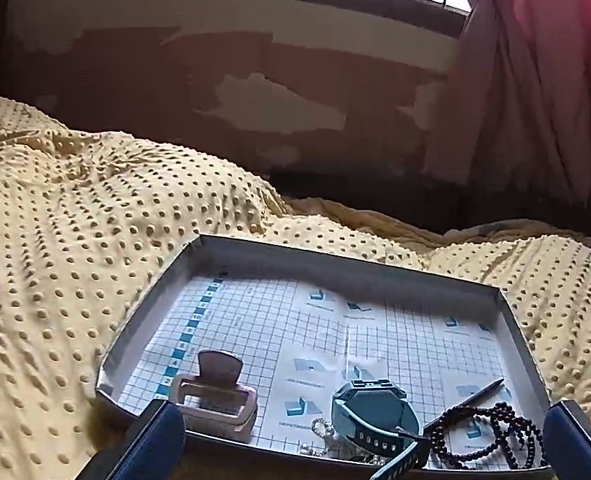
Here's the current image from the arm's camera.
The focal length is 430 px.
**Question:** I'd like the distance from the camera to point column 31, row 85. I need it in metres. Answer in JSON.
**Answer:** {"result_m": 1.226}

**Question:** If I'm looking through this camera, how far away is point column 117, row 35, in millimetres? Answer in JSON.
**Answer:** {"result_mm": 1158}

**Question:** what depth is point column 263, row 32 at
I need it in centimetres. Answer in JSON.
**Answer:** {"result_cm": 112.8}

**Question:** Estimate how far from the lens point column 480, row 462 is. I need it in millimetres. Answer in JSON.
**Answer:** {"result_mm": 274}

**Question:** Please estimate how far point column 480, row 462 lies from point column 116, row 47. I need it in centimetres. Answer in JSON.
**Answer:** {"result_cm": 138.4}

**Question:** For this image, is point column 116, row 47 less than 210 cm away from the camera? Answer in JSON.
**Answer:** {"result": true}

